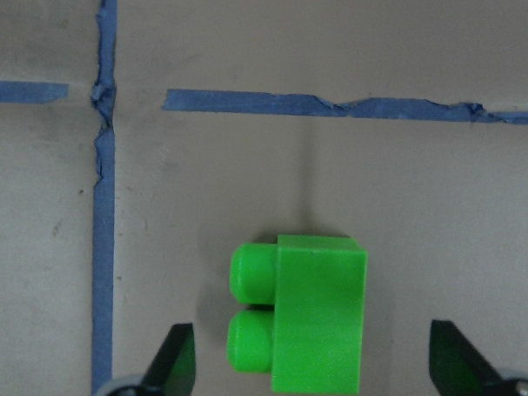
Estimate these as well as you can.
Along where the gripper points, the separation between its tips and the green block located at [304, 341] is 7 mm.
